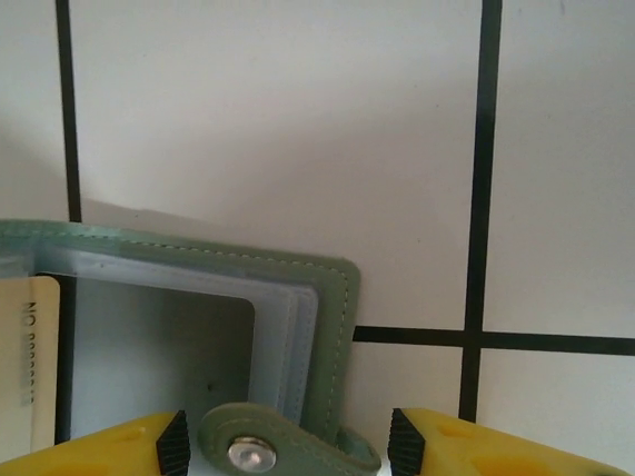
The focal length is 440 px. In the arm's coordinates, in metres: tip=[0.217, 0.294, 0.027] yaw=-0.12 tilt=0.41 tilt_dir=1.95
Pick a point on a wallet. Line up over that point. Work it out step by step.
Wallet: at (228, 334)
Spot straight below the gripper: (288, 433)
Error right in the image ≈ -0.018 m
Error up in the image ≈ 0.017 m
Image right, in the arm's axes = (cos(yaw), sin(yaw)) = (cos(-0.12), sin(-0.12)) = (0.993, -0.120)
Image up, in the arm's axes = (-sin(yaw), cos(yaw)) = (0.120, 0.993)
Move = error right × image right + error up × image up = -0.018 × (0.993, -0.120) + 0.017 × (0.120, 0.993) = (-0.016, 0.019) m
Goal = tip + move = (0.217, 0.294) + (-0.016, 0.019) = (0.201, 0.313) m
Distance to move = √((-0.016)² + 0.019²) = 0.025 m
Already lined up (within 0.02 m)? 0.025 ≥ 0.02, so no
